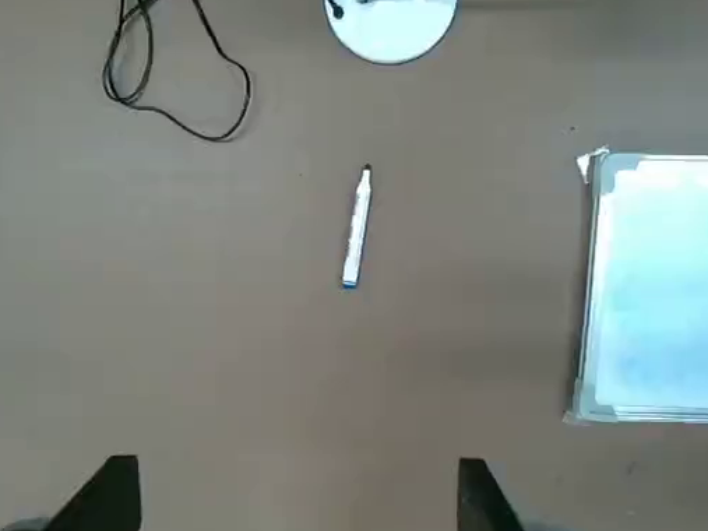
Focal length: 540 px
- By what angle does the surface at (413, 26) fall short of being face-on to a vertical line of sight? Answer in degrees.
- 5°
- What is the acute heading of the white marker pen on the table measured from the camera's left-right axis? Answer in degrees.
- 81°
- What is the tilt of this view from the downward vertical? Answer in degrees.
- 5°
